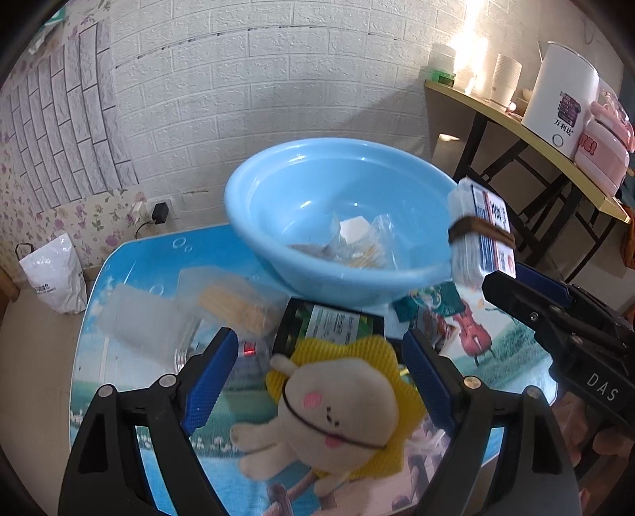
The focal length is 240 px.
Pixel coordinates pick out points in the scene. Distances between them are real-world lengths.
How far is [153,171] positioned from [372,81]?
0.697 meters

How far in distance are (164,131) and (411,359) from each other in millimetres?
755

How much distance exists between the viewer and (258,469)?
119 millimetres

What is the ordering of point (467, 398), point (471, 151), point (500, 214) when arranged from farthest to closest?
point (471, 151)
point (500, 214)
point (467, 398)

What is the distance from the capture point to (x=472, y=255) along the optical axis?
133mm

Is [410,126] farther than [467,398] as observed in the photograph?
Yes

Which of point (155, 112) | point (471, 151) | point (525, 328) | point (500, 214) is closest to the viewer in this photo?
point (500, 214)

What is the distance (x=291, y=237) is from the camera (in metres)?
0.296

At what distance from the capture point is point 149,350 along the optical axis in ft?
0.542

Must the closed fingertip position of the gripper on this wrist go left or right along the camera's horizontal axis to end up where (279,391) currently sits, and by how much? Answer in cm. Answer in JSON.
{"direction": "left", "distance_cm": 2.8}

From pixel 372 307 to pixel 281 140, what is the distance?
1.885 ft

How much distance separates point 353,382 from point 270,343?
0.080 metres

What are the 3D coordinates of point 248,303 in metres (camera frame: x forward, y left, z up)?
(0.207, 0.062, -0.035)

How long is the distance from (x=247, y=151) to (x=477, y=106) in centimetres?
61.6

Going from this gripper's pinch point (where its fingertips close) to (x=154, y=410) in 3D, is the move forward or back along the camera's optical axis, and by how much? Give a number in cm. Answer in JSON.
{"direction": "back", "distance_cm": 7.8}

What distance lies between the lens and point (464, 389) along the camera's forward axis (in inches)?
2.50

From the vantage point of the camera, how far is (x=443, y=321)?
19.4 centimetres

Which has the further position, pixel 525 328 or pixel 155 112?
pixel 155 112

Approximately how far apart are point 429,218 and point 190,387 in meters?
0.292

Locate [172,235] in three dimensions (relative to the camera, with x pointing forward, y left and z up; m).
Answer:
(0.304, 0.211, 0.042)

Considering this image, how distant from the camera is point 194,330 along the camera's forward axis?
0.639 feet

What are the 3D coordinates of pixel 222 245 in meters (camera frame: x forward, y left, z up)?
(0.292, 0.122, 0.024)

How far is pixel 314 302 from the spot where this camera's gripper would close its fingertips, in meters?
0.085

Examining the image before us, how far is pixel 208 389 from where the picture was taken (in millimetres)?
76

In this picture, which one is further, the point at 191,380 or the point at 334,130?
the point at 334,130

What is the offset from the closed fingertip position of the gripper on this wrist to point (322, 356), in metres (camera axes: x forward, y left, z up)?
(0.033, -0.002, -0.030)

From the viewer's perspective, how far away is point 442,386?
6.9 cm
